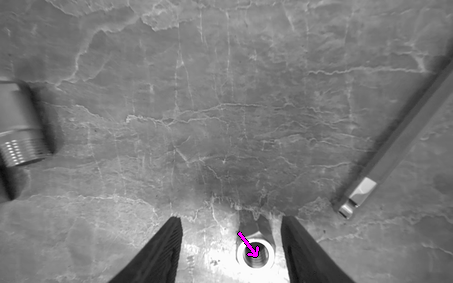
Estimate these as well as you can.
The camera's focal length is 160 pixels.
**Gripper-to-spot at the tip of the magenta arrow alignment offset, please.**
right by 1.8 cm, down by 2.2 cm

